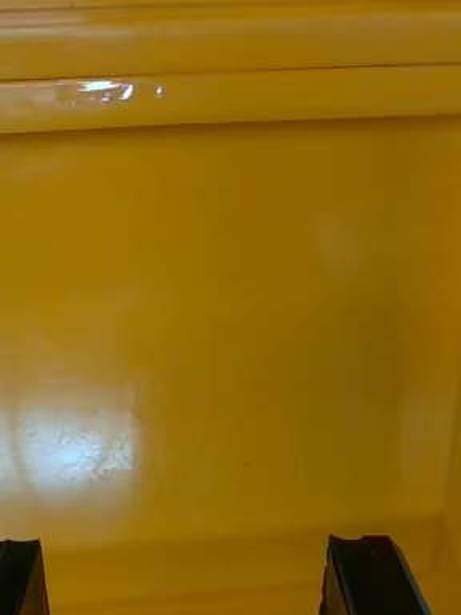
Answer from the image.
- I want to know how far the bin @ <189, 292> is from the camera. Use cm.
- 28.2 cm
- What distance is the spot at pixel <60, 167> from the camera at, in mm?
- 250 mm
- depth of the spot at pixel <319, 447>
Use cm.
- 32.8 cm
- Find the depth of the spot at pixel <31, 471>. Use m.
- 0.311 m
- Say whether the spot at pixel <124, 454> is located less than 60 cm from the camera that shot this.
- Yes
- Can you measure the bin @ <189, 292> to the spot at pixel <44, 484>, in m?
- 0.126 m
